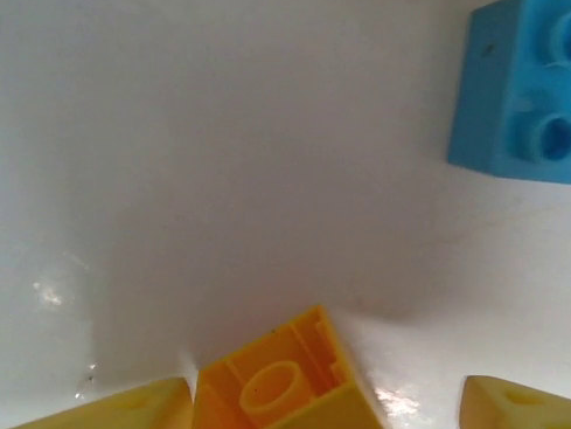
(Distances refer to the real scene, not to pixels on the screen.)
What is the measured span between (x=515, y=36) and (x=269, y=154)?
49 mm

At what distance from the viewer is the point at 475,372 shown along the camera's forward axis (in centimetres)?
11.1

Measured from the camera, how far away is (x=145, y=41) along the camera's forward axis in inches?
3.41

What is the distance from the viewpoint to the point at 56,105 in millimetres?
88

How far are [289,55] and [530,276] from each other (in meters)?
0.076

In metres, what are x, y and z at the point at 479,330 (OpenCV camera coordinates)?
(0.048, 0.028, 0.108)

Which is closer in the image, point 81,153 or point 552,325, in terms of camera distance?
point 81,153

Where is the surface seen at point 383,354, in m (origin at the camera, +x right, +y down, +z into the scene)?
(0.023, 0.033, 0.107)

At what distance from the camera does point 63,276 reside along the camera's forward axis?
9.5cm

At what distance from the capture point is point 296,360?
97 millimetres

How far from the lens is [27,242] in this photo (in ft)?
0.304

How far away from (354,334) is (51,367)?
6.6cm

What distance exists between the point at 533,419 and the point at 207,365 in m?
0.066

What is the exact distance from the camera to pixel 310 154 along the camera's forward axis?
94mm

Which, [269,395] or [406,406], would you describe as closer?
[269,395]

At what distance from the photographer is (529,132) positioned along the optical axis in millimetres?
76
